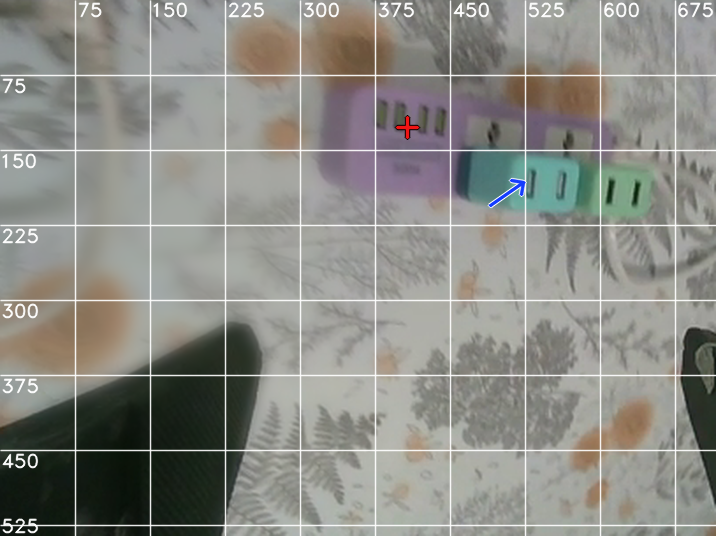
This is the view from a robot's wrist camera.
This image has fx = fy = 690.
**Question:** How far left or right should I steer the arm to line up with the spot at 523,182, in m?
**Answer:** It comes to 0.024 meters to the right.

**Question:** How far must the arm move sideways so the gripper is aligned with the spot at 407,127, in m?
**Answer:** 0.028 meters to the left.

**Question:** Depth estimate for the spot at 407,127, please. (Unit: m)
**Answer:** I'd estimate 0.319 meters.

